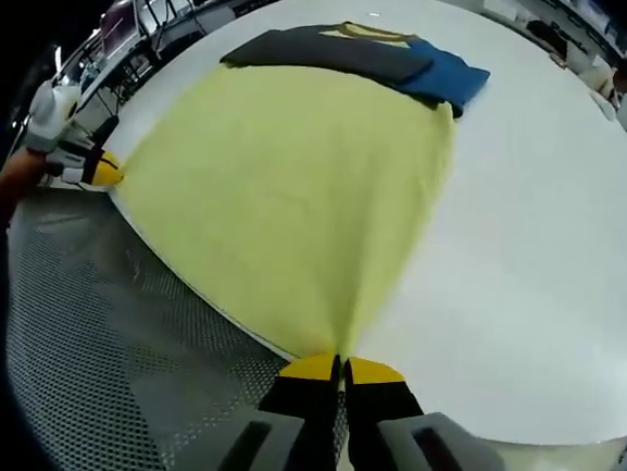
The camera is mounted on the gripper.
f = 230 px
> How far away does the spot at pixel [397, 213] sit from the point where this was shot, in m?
Around 0.140m.
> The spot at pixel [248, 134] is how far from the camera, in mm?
Around 190mm.
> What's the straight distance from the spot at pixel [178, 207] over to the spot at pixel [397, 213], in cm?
I'd say 17.8cm.
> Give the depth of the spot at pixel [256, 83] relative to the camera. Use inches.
It's 8.8in away.
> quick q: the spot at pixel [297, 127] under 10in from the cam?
Yep.
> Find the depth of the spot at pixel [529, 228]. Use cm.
I'd estimate 12.4cm.
